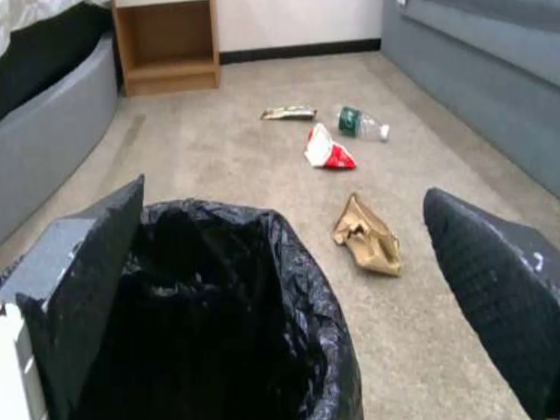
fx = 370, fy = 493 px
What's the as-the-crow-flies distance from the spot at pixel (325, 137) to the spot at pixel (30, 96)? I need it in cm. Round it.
79 centimetres
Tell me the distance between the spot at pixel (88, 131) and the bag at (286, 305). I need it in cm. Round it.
103 centimetres
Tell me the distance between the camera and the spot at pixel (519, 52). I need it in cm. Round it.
92 centimetres
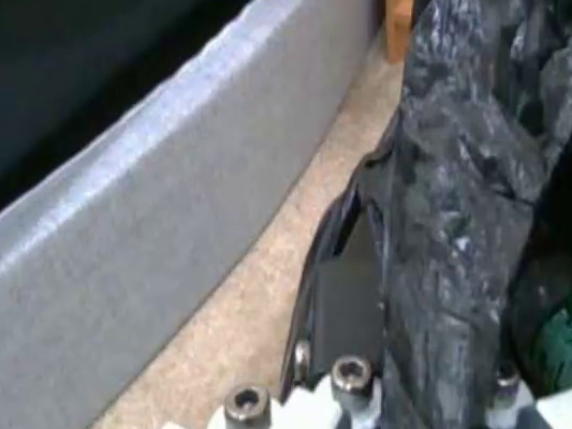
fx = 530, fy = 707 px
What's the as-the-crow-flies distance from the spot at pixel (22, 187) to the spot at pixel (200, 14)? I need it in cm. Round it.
22 centimetres
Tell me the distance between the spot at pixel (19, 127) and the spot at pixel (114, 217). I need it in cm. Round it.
9 centimetres
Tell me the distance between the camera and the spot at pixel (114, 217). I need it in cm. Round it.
49 centimetres
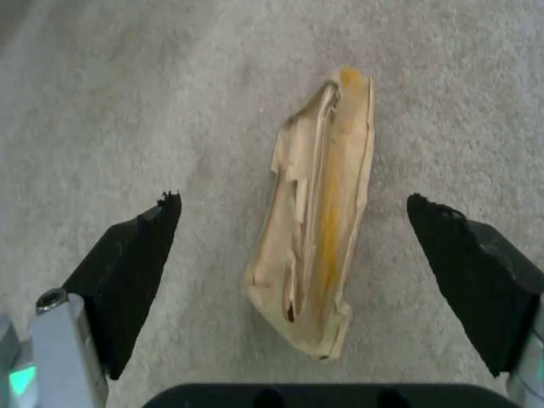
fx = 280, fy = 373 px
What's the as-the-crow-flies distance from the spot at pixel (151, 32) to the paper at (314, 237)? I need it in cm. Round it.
28 centimetres
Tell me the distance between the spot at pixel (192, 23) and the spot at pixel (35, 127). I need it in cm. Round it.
20 centimetres
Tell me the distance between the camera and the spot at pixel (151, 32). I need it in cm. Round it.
33 centimetres
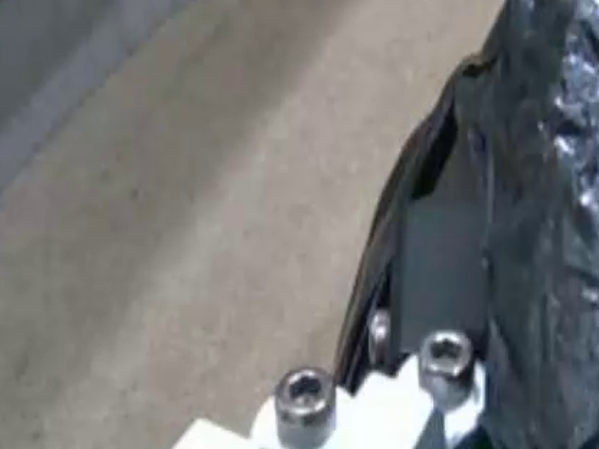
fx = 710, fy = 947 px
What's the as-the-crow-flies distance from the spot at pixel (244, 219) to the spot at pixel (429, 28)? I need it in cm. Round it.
24 centimetres
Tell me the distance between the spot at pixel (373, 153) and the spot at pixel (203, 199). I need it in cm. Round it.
14 centimetres
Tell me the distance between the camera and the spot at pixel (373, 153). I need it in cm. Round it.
60 centimetres
